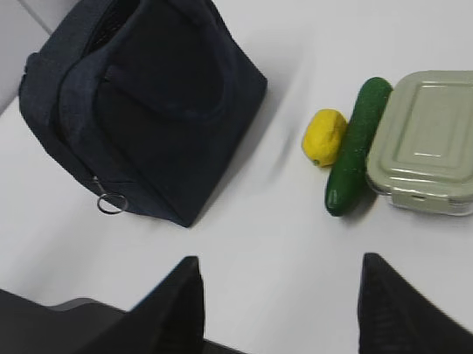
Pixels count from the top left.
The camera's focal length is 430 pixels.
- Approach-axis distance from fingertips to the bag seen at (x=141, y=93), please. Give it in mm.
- 296 mm
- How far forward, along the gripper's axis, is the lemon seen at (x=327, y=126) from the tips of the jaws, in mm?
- 327 mm
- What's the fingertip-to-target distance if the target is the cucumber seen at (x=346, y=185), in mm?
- 282 mm
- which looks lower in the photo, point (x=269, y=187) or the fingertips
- the fingertips
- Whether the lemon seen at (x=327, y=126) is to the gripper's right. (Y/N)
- Y
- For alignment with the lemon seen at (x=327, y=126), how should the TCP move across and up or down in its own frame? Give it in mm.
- 57 mm to the right, then 45 mm down
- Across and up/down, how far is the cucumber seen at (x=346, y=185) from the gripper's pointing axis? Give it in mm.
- 68 mm to the right, then 83 mm down
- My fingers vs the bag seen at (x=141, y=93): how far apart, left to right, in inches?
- 4.6 in to the left
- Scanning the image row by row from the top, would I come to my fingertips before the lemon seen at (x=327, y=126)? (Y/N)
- N
